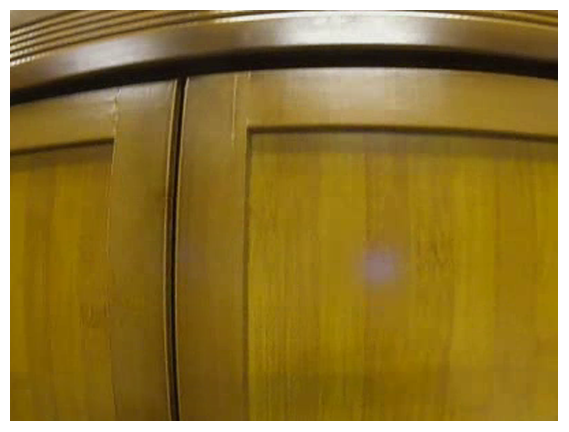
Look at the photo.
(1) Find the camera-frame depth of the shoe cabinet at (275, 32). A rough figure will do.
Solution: Close to 210 mm.
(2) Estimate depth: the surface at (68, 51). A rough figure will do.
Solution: Depth: 226 mm.
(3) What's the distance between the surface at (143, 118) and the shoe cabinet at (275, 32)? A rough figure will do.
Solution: My estimate is 86 mm.
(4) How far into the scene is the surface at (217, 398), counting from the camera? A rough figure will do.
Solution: The surface at (217, 398) sits about 188 mm away.
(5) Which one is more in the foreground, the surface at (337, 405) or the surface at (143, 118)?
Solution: The surface at (337, 405) is closer.
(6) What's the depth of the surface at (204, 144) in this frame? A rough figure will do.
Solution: Close to 208 mm.
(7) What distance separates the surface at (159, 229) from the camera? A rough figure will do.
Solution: Roughly 207 mm from the viewpoint.
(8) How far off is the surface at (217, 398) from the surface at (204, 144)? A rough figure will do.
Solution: Close to 139 mm.
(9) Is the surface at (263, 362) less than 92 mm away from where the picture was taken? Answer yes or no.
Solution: no
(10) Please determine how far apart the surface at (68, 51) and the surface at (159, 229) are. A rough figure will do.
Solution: That's roughly 143 mm.
